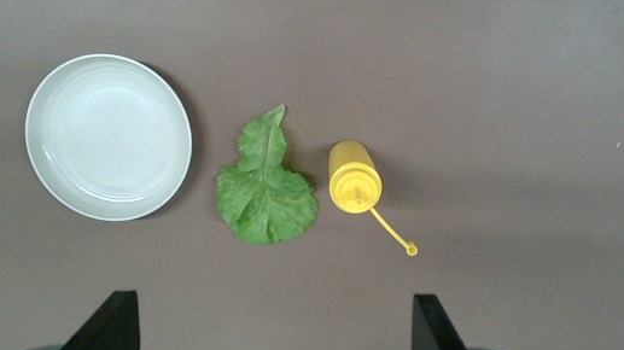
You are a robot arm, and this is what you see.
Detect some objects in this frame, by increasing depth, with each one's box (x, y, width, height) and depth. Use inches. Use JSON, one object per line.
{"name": "yellow squeeze bottle", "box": [330, 140, 88, 116], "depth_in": 16.2}
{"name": "green lettuce leaf", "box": [217, 105, 100, 139], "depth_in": 22.1}
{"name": "white plate", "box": [25, 54, 167, 167], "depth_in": 22.2}

